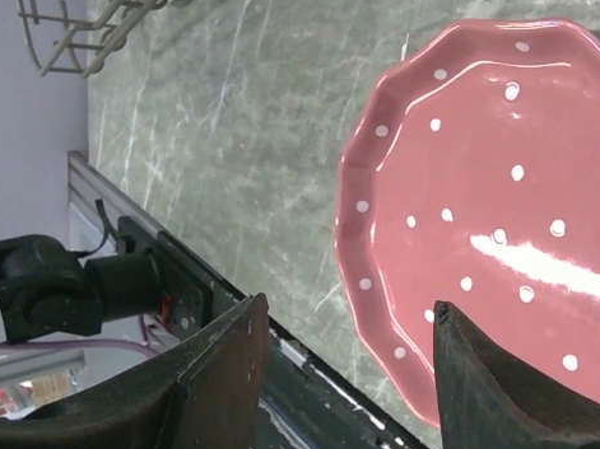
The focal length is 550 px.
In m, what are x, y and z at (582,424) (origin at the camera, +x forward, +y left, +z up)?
(0.063, -0.034, -0.024)

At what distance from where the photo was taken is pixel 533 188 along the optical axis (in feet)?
0.745

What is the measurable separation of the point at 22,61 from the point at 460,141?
0.626 meters

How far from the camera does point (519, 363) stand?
0.304 ft

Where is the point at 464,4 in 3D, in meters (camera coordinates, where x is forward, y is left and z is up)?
(0.256, -0.078, 0.104)

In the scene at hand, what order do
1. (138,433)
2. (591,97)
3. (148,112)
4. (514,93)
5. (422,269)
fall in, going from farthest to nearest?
(148,112), (422,269), (514,93), (591,97), (138,433)

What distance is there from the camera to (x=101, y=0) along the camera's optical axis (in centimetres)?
63.1

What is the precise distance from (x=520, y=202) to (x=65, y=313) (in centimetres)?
40.0

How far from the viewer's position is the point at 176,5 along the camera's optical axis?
48.9 cm

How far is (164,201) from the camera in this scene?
561mm

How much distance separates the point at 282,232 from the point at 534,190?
209 millimetres

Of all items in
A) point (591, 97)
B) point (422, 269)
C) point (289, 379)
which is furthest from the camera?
point (289, 379)

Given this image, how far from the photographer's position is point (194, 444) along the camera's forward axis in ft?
0.287

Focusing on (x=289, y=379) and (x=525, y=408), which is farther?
(x=289, y=379)

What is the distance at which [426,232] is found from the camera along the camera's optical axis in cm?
27.9

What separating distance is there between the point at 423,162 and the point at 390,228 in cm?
4.4

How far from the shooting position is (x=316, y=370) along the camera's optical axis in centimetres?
38.7

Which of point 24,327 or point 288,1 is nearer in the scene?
point 288,1

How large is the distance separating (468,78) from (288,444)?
30.1 centimetres

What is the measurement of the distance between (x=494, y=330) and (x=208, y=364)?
190mm

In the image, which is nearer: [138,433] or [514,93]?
[138,433]

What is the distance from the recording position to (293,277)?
1.307 ft

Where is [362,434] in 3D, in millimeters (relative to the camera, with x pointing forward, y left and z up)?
(354, -41, -137)
